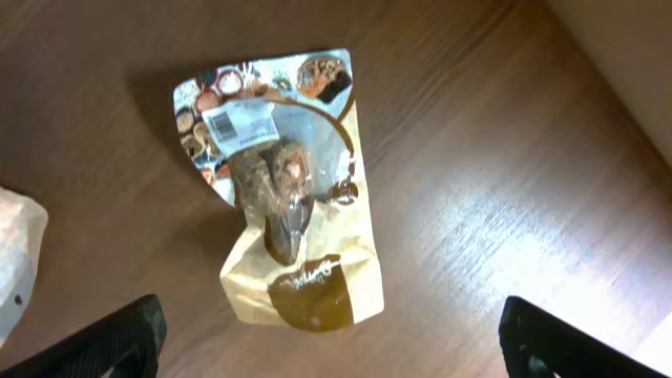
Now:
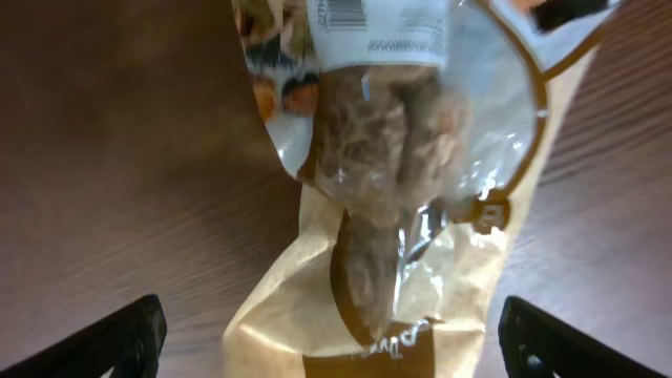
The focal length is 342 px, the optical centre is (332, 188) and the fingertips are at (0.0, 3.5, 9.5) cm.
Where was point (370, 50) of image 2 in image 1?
[241, 144]
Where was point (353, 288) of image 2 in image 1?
[277, 247]
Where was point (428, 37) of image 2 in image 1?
[264, 129]
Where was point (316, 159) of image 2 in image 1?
[239, 193]
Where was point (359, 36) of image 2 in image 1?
[235, 140]
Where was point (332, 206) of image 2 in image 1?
[257, 214]
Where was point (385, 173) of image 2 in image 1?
[265, 189]
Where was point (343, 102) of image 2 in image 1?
[240, 167]
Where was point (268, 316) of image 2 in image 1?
[240, 270]
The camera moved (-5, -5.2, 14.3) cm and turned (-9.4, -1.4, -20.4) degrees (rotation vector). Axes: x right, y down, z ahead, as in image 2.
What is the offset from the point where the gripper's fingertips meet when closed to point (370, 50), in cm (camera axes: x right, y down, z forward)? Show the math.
Same point in image 1: (241, 144)
Lens distortion: small
Without the rotation = (241, 144) rotated by (9.4, 1.4, 20.4) degrees = (278, 58)
Parallax in x = 278 - 370 = -92 px
Pixels from centre = 278 - 332 = -54 px
Depth = (focal length * move right - pixels from centre * move ahead) / parallax = (342 * (-5) - (-54) * 14.3) / (-92) = (-1710 - (-772.2)) / (-92) = -937.8 / (-92) = 10.2 cm
Right of the camera = (x - centre x) * depth / focal length = (370 - 332) * 10.2 / 342 = 1.1 cm
Down from the camera = (y - centre y) * depth / focal length = (50 - 188) * 10.2 / 342 = -4.1 cm
Offset = (right, down, depth) - fingertips = (1.1, -4.1, 10.2) - (0.0, 3.5, 9.5) = (1.1, -7.6, 0.7) cm
Is that point where the fingertips would close? no
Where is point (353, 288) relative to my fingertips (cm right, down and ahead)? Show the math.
Same point in image 1: (277, 247)
Lens distortion: small
Without the rotation = (277, 247) rotated by (9.4, 1.4, 20.4) degrees = (279, 170)
Parallax in y = 170 - 288 = -118 px
Pixels from centre = 170 - 188 = -18 px
Depth = (focal length * move down - pixels from centre * move ahead) / parallax = (342 * (-5.2) - (-18) * 14.3) / (-118) = (-1778.4 - (-257.4)) / (-118) = -1521 / (-118) = 12.9 cm
Right of the camera = (x - centre x) * depth / focal length = (353 - 332) * 12.9 / 342 = 0.8 cm
Down from the camera = (y - centre y) * depth / focal length = (288 - 188) * 12.9 / 342 = 3.8 cm
Offset = (right, down, depth) - fingertips = (0.8, 3.8, 12.9) - (0.0, 3.5, 9.5) = (0.8, 0.3, 3.4) cm
Is that point where the fingertips would close? no
